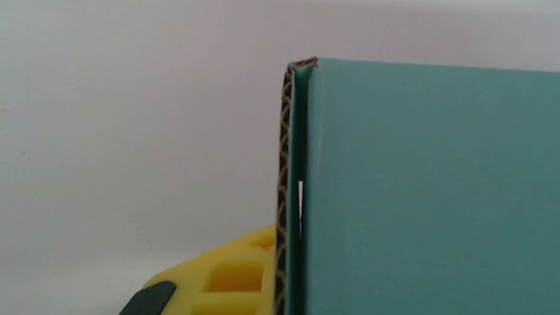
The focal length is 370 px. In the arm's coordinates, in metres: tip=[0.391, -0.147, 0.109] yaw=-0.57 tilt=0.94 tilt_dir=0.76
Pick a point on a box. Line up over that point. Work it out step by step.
Box: pixel (444, 199)
Spot straight below the gripper: (307, 241)
Offset right in the picture ≈ 0.005 m
Offset up in the picture ≈ 0.002 m
Picture right, in the arm's axes = (cos(yaw), sin(yaw)) = (cos(-0.57), sin(-0.57)) = (0.842, -0.540)
Picture up, in the arm's axes = (-sin(yaw), cos(yaw)) = (0.540, 0.842)
Move = offset right × picture right + offset up × picture up = 0.005 × (0.842, -0.540) + 0.002 × (0.540, 0.842) = (0.005, -0.001) m
Target = tip + move = (0.391, -0.147) + (0.005, -0.001) = (0.396, -0.148) m
Distance to move = √(0.005² + (-0.001)²) = 0.005 m
Lined up to begin with (within 0.02 m)? 0.005 < 0.02, so yes
